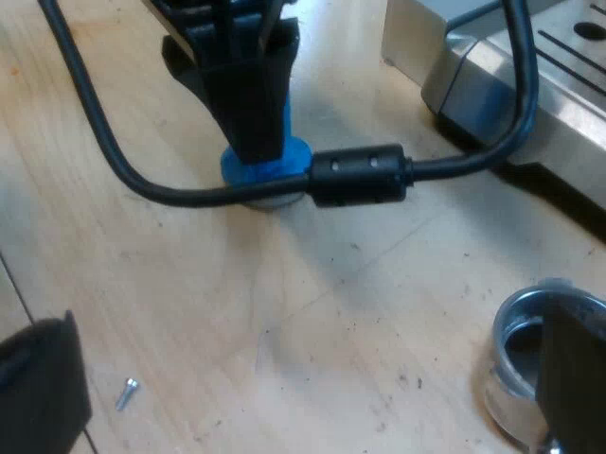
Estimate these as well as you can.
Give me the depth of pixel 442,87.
32.8 centimetres.
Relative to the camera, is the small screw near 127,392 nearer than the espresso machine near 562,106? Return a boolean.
True
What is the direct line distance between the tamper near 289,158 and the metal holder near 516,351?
14.5 centimetres.
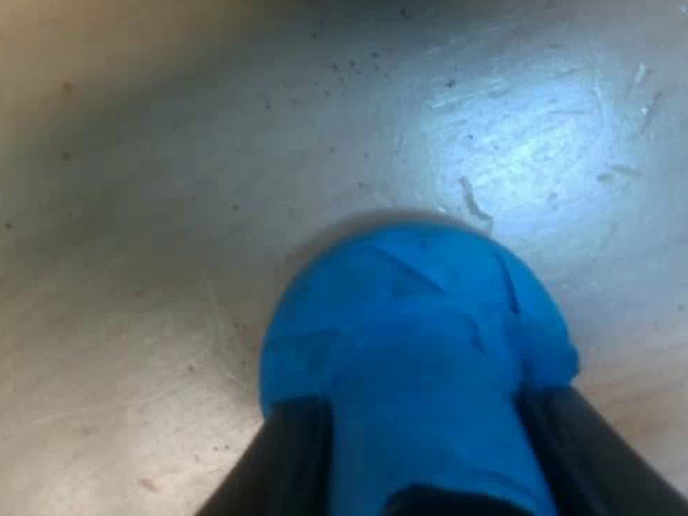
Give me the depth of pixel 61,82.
13.4 centimetres.
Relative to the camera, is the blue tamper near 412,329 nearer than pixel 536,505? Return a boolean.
False
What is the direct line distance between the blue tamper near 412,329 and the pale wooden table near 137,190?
5.2 centimetres.
